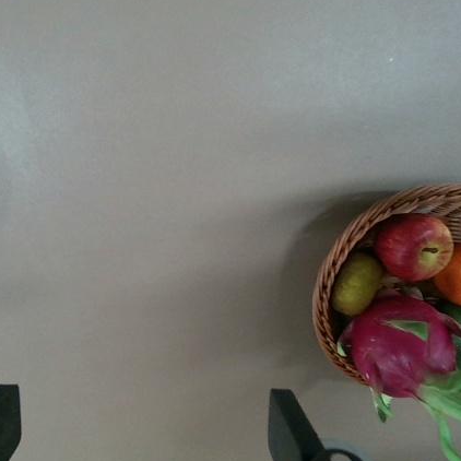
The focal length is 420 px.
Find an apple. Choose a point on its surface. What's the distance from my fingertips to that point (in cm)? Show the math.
Where the fingertips would meet: at (145, 412), depth ≈ 16.4 cm
Apple: at (412, 243), depth ≈ 42.6 cm
Ahead = object depth - fingertip depth = 42.6 - 16.4 = 26.2 cm
Right of the fingertips ≈ 25.4 cm
Down from the fingertips ≈ -7.2 cm
Straight-line distance = √(ahead² + right² + down²) = √(26.2² + 25.4² + (-7.2)²) = 37.2 cm
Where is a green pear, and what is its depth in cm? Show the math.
Pixel: (358, 280)
Opposite edges: (342, 313), (371, 255)
Size in pixels = √((371 - 342)² + (313 - 255)²) = 65 px
Actual size ≈ 6.9 cm
Depth = focal length × actual size / size in pixels = 420 × 6.9 / 65 = 44.6 cm
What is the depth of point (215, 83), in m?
0.452
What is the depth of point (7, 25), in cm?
43.3
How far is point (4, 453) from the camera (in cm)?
13.9
